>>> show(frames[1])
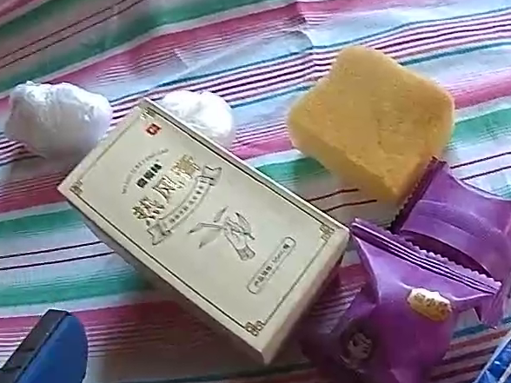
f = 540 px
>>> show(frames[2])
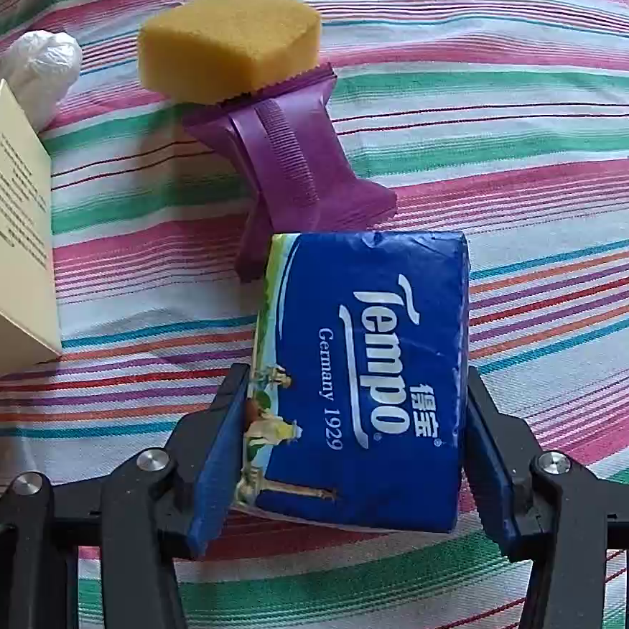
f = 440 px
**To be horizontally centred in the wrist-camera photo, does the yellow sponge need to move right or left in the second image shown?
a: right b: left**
a

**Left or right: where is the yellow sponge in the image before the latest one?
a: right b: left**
a

